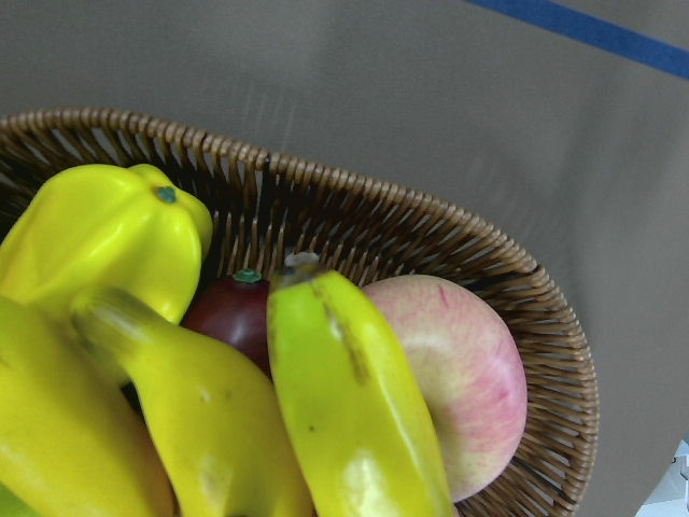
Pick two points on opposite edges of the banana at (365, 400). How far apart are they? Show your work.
Physical size ~ 3.7 cm
Endpoints: (286, 427), (416, 384)
Size in pixels = sqrt((416 - 286)**2 + (427 - 384)**2) = 137 px
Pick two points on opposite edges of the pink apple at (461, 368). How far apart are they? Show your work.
Physical size ~ 7.1 cm
Endpoints: (422, 276), (503, 468)
Size in pixels = sqrt((503 - 422)**2 + (468 - 276)**2) = 208 px
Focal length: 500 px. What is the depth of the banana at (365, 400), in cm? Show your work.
Depth = focal length * physical size / size in pixels = 500 * 3.7 / 137 = 13.5 cm
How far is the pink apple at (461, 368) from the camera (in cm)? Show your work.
Depth = focal length * physical size / size in pixels = 500 * 7.1 / 208 = 17.1 cm
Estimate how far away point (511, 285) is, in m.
0.19
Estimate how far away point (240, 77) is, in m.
0.21
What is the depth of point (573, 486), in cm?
21.6
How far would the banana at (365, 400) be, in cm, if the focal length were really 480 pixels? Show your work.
Depth = focal length * physical size / size in pixels = 480 * 3.7 / 137 = 13.0 cm
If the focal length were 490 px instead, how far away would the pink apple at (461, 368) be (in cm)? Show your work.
Depth = focal length * physical size / size in pixels = 490 * 7.1 / 208 = 16.7 cm
